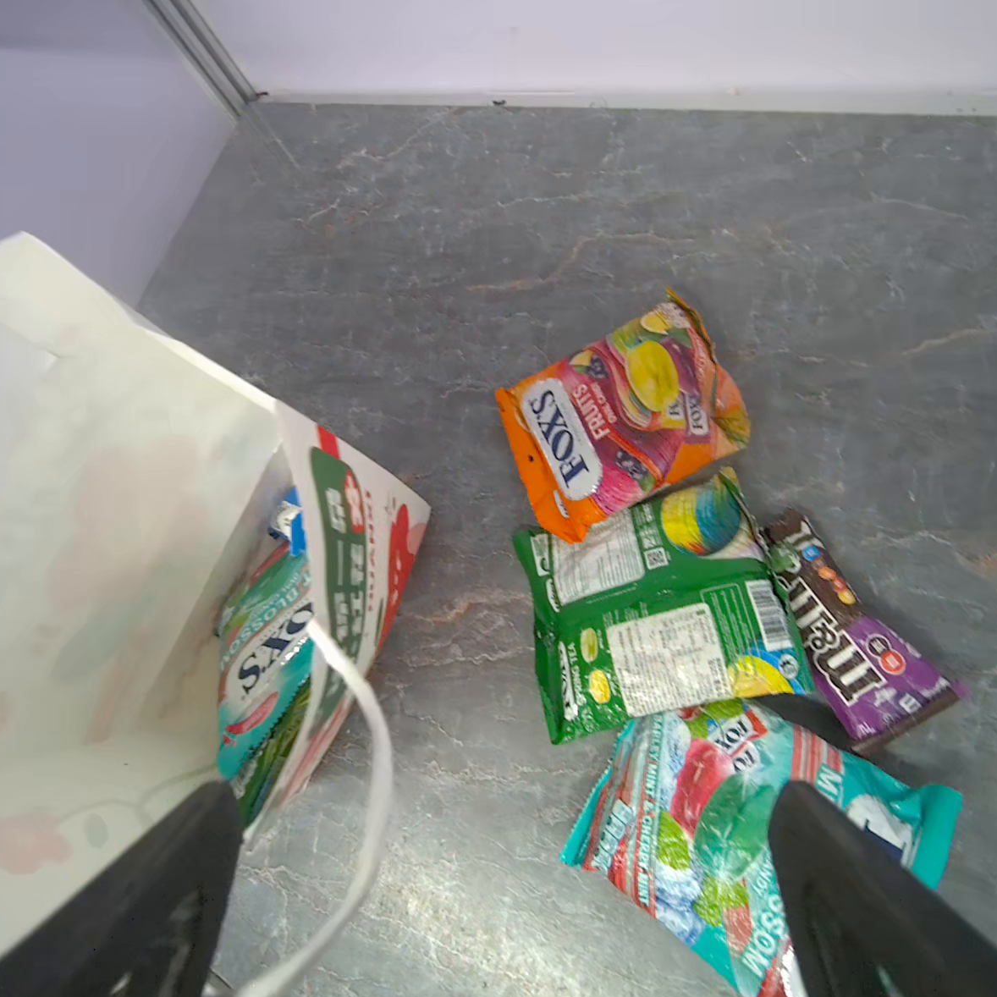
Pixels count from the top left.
Prompt: Placing a thin print of this photo face up on a lightbox and looking down, which side would the purple packet at (x=885, y=689) appear on: right or left?
Response: right

Prompt: For someone standing behind the camera and facing the same way, is the teal packet at (x=671, y=830) to their right or left of the purple packet at (x=885, y=689)?
Response: left

Prompt: Which way must the camera pan, right or left, for the green packet at (x=665, y=629) to leave the frame without ever passing the middle?
Response: left

